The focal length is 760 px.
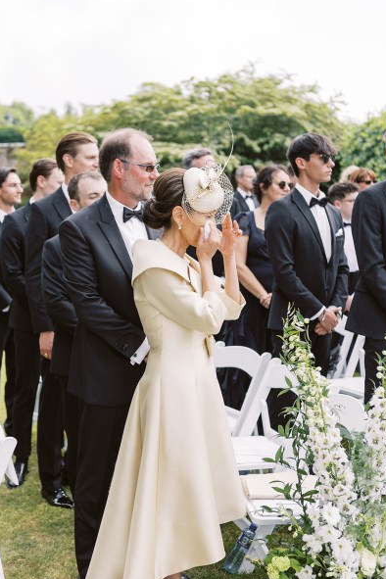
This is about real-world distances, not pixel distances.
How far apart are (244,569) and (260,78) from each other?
49.4ft

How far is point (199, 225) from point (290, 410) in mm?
952

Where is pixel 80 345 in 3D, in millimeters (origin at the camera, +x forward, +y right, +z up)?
(3718, -551, -274)

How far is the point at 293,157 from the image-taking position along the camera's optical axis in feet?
17.6

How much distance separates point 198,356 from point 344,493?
98 centimetres

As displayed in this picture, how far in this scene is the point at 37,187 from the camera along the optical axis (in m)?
6.18

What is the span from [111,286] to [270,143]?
1302 centimetres

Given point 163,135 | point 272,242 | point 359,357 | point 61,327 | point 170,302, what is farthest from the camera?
point 163,135

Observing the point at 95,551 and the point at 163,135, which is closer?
the point at 95,551

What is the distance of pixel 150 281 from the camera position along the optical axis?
318 cm

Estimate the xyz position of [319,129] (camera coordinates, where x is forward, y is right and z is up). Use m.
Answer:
(16.41, 2.75, 3.46)

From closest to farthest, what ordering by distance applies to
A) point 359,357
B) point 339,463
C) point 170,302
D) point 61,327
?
point 339,463, point 170,302, point 61,327, point 359,357

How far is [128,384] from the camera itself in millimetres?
3654

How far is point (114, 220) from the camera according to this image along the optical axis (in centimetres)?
368

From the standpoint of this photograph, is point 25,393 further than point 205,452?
Yes

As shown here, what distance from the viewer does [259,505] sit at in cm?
344

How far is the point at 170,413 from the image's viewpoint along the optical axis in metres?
3.17

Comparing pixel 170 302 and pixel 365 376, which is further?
pixel 365 376

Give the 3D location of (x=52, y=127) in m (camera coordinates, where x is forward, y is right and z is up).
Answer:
(21.87, -4.06, 4.67)

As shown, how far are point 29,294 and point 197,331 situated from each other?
2210 millimetres

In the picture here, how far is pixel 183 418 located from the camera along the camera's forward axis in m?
3.17

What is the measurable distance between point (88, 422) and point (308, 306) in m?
2.08

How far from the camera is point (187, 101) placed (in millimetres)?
17320
